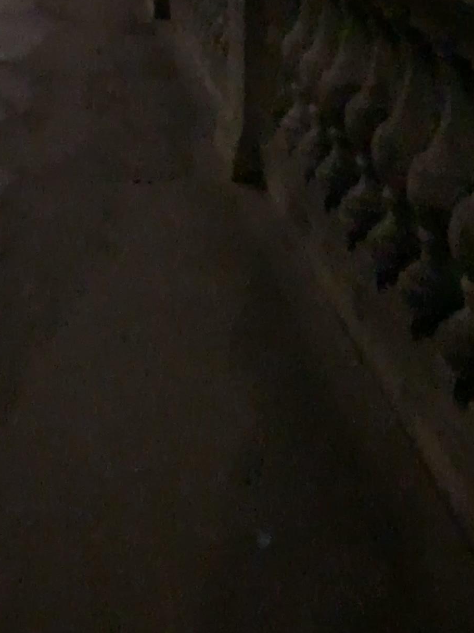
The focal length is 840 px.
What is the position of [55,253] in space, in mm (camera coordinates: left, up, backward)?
(631, 218, -2900)

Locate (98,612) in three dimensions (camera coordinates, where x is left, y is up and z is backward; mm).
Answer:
(263, -562, -1575)

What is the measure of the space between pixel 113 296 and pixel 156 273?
8.0 inches

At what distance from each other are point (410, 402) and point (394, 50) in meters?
0.92

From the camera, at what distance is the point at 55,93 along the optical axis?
15.1 feet

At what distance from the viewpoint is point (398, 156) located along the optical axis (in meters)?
2.20

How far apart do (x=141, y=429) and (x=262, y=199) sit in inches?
58.9

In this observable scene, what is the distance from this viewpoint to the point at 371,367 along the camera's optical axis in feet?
7.34

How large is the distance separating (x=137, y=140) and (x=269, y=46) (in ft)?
3.26

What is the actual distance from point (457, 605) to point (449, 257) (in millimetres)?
740

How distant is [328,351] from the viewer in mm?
2353

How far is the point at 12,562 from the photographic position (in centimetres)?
169

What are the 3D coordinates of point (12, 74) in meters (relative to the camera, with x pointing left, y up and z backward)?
(1.32, 1.43, -4.93)

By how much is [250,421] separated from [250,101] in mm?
1683

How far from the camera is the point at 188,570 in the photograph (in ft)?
5.46

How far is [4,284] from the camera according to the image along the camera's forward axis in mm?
2710

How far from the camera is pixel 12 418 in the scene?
2.10m

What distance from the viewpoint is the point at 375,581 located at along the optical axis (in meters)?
1.64
